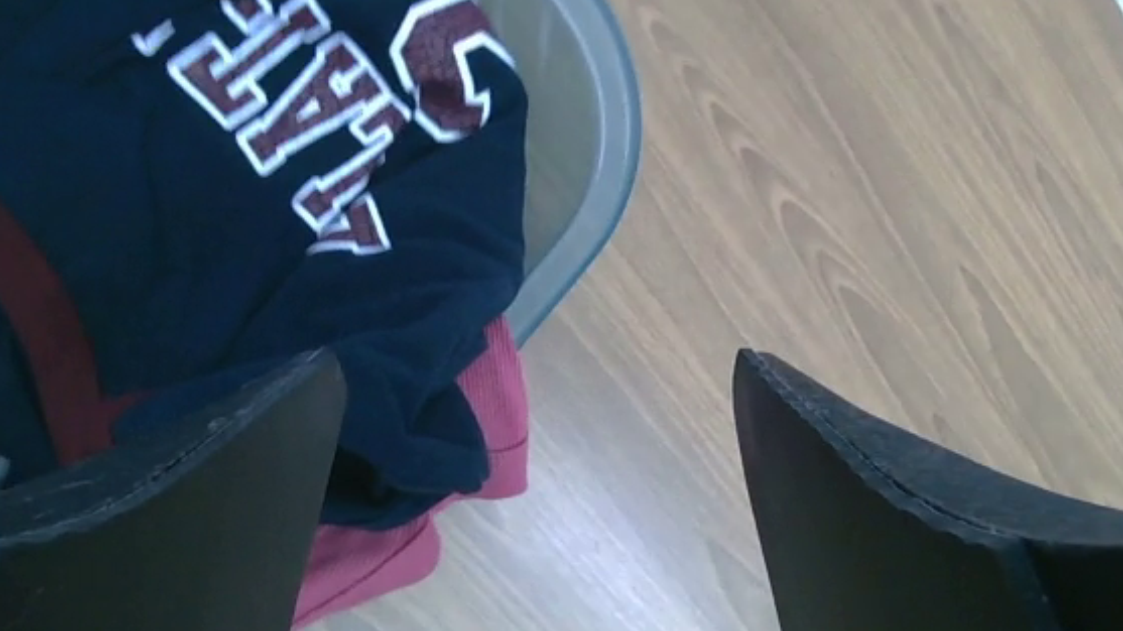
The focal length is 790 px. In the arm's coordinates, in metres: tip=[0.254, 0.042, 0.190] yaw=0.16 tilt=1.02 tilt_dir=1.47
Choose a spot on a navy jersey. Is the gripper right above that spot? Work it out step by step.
Navy jersey: pixel (261, 166)
Going straight down, the gripper lands at: (430, 362)
Error right in the image ≈ -0.047 m
Error up in the image ≈ 0.067 m
Image right, in the arm's axes = (cos(yaw), sin(yaw)) = (cos(0.16), sin(0.16)) = (0.987, 0.159)
Image up, in the arm's axes = (-sin(yaw), cos(yaw)) = (-0.159, 0.987)
Move = error right × image right + error up × image up = -0.047 × (0.987, 0.159) + 0.067 × (-0.159, 0.987) = (-0.057, 0.059) m
Target = tip + move = (0.254, 0.042) + (-0.057, 0.059) = (0.197, 0.101) m
Distance to move = √((-0.057)² + 0.059²) = 0.082 m
Lined up (within 0.02 m)? 0.082 ≥ 0.02, so no
